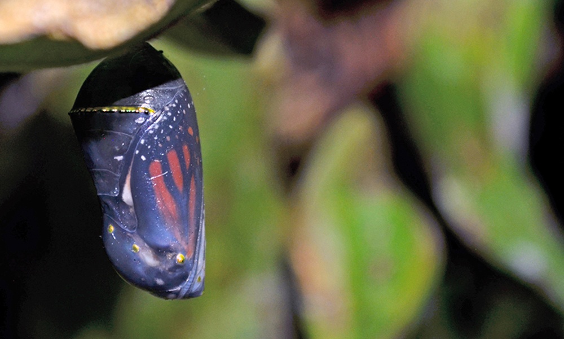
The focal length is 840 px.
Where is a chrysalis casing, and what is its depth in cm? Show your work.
Location: (145, 170)
Edge pixels: (123, 55), (170, 296)
Span in the image = √((170 − 123)² + (296 − 55)²) = 246 px
Actual span ≈ 2.6 cm
Distance from the camera = focal length × actual span ÷ span in the image = 840 × 2.6 ÷ 246 = 8.9 cm
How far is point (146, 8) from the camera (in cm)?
6.7
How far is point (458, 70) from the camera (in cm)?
11.2
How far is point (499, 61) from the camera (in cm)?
11.1
